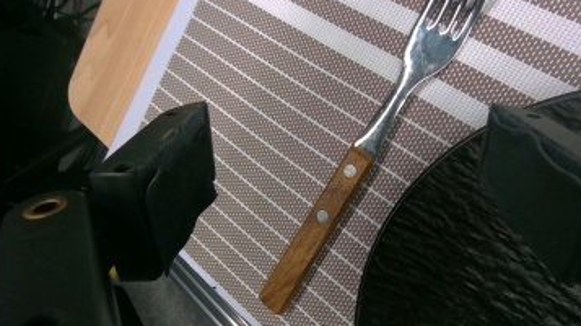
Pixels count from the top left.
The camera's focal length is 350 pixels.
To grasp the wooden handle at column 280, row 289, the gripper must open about 1.5 centimetres.
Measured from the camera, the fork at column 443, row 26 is 16.2 centimetres away.
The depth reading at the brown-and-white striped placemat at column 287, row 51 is 19.6 centimetres.
